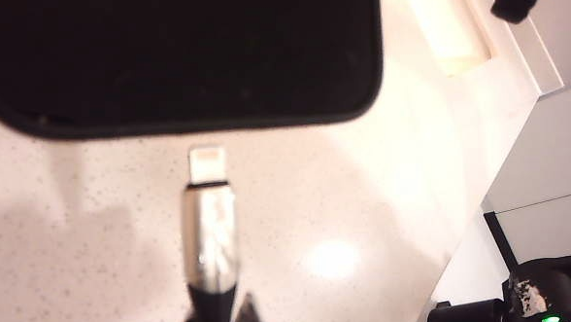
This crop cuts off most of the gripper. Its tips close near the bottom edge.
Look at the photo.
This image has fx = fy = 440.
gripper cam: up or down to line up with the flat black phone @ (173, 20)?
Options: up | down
up
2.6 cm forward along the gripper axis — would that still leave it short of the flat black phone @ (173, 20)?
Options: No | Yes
No
